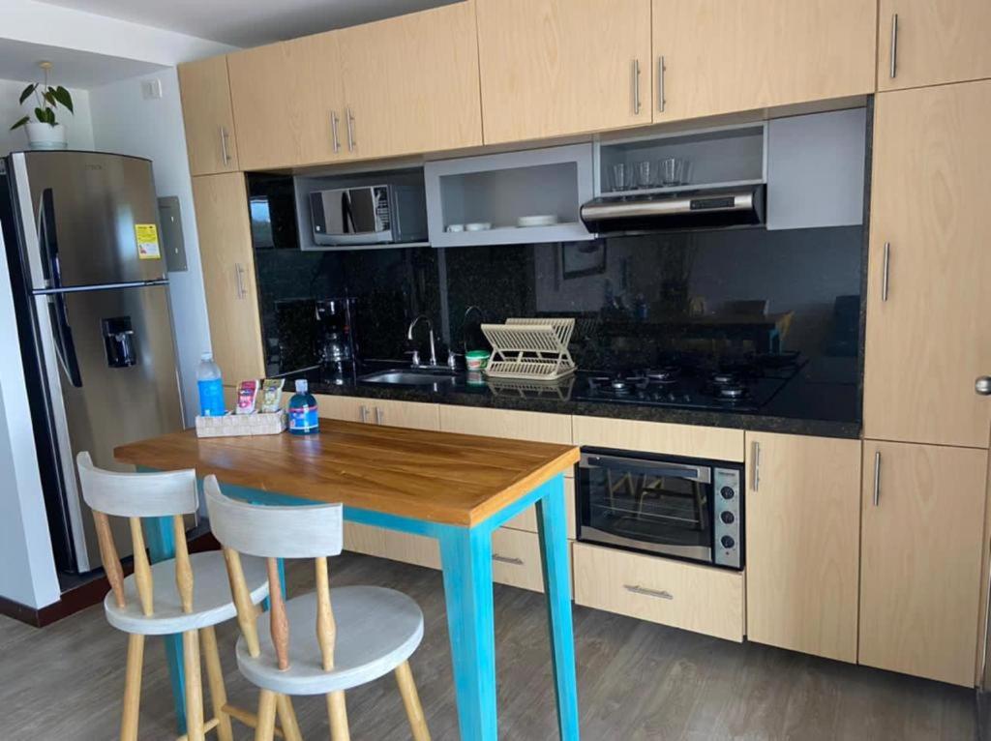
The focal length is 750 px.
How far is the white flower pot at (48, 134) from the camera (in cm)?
318.9
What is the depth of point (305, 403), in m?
2.254
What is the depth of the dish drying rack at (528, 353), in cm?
322.5
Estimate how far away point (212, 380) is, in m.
2.346
